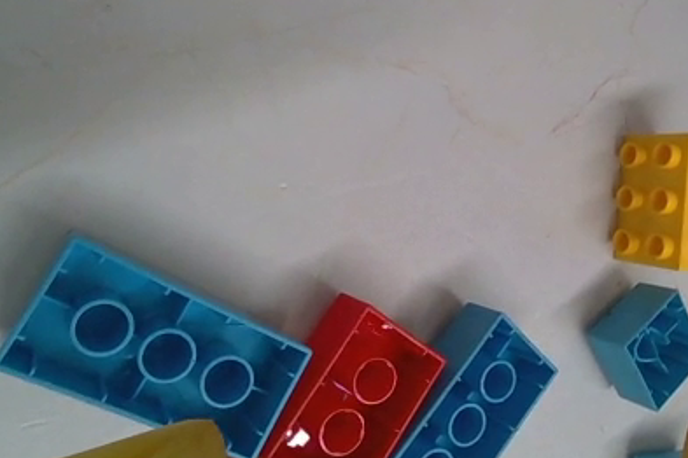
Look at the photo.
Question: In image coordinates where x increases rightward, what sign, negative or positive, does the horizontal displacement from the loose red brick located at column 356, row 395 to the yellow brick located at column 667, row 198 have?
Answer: Positive.

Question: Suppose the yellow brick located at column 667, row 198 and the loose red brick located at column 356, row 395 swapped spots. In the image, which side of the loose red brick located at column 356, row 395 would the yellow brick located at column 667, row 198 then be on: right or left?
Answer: Left.

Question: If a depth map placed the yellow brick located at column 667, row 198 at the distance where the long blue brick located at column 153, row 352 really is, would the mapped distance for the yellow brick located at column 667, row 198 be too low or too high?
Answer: Too low.

